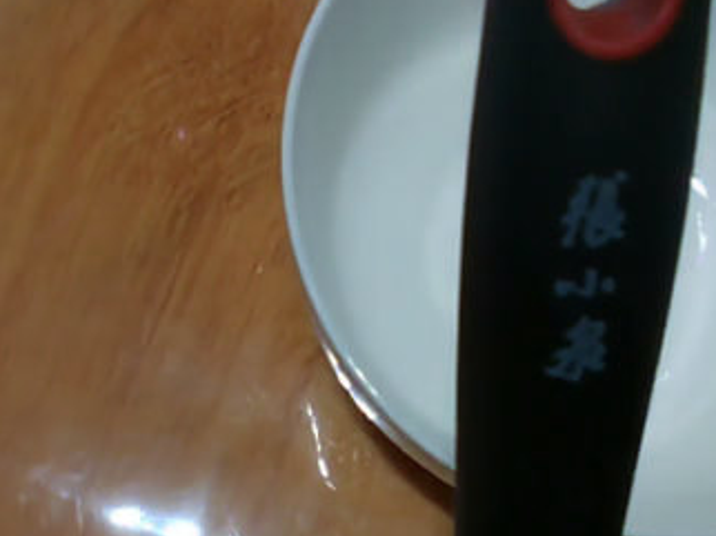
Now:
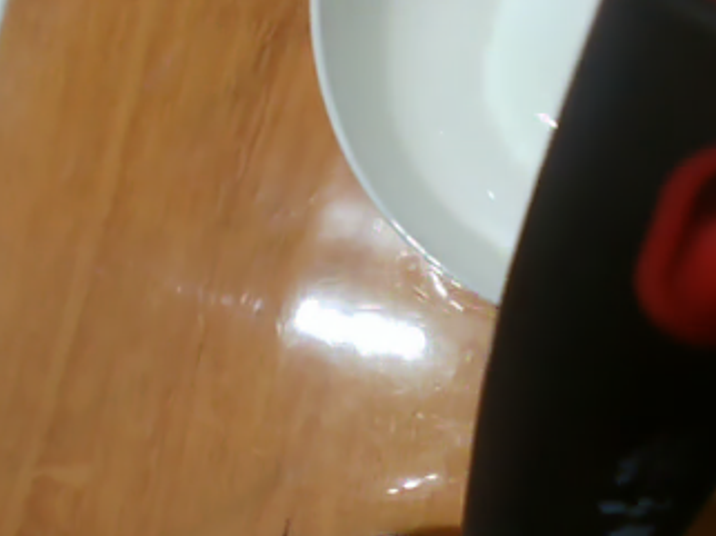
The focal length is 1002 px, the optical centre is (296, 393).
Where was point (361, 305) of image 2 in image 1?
[282, 501]
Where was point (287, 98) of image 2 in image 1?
[202, 267]
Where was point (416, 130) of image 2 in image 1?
[361, 304]
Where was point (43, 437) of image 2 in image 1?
out of view
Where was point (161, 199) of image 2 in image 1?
[42, 367]
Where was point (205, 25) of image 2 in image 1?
[111, 183]
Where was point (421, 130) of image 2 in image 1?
[365, 305]
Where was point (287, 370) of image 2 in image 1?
out of view
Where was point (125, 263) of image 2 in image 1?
out of view
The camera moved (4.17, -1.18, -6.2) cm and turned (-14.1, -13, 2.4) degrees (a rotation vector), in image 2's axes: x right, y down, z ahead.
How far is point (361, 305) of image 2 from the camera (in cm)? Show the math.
Match in image 1: (282, 501)
Lens distortion: small
Without the rotation = (282, 501) rotated by (14.1, 13, -2.4) degrees = (514, 247)
Disparity in x = 514 − 361 = 153 px
Pixels from centre = 514 − 296 = 218 px
Depth = (focal length × move right − pixels from centre × move ahead) / disparity = (1002 × 4.17 − 218 × (-6.2)) / 153 = (4178.34 − (-1351.6)) / 153 = 5529.94 / 153 = 36.1 cm
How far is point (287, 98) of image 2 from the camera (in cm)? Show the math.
Match in image 1: (202, 267)
Lens distortion: small
Without the rotation = (202, 267) rotated by (14.1, 13, -2.4) degrees = (422, 0)
Disparity in x = 422 − 287 = 135 px
Pixels from centre = 422 − 296 = 126 px
Depth = (focal length × move right − pixels from centre × move ahead) / disparity = (1002 × 4.17 − 126 × (-6.2)) / 135 = (4178.34 − (-781.2)) / 135 = 4959.54 / 135 = 36.7 cm
